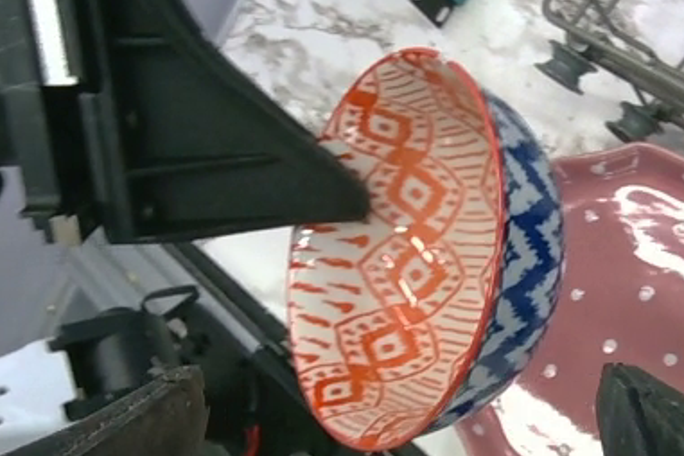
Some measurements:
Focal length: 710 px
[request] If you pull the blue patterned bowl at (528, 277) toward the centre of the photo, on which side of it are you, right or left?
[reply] left
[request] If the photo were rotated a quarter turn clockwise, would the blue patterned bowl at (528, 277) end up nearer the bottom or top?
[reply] bottom
